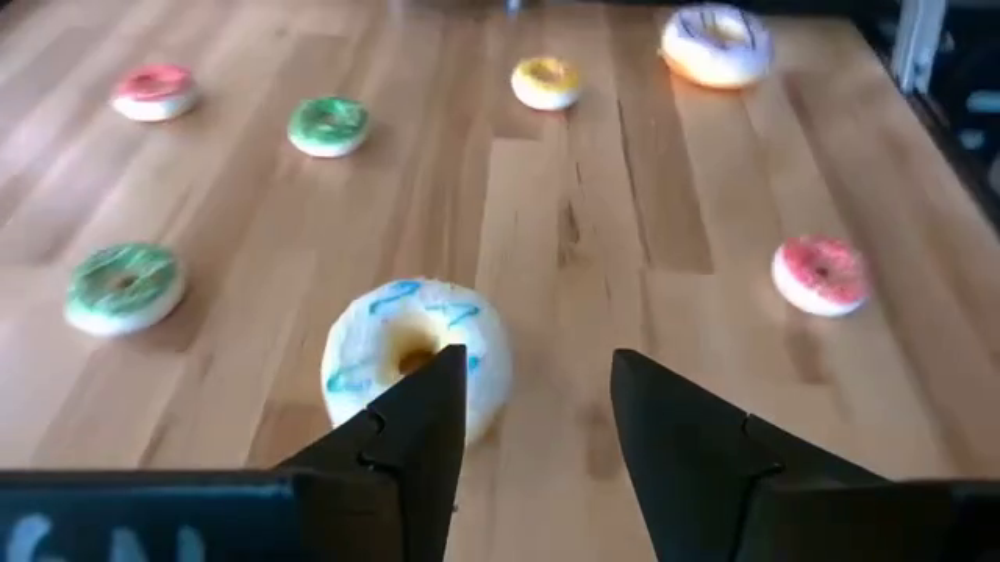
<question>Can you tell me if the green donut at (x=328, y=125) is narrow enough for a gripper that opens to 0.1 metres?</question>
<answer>yes</answer>
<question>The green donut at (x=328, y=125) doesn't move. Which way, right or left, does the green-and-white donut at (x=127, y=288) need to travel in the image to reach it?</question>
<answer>right</answer>
